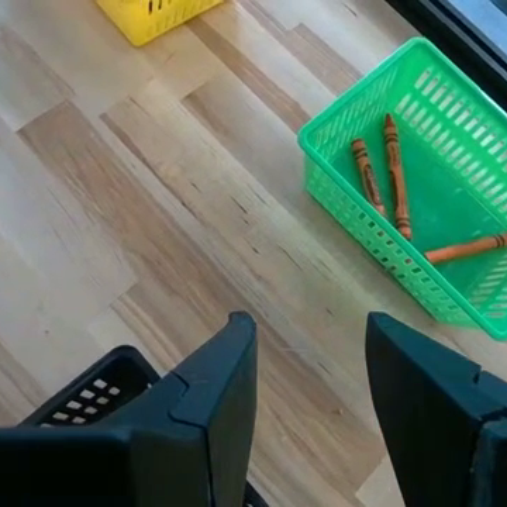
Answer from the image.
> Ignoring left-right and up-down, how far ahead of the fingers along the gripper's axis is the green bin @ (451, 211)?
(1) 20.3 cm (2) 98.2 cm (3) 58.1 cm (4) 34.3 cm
1
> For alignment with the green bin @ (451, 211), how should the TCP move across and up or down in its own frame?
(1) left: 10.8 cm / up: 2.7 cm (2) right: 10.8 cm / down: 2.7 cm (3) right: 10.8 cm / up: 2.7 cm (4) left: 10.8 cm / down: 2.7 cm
2
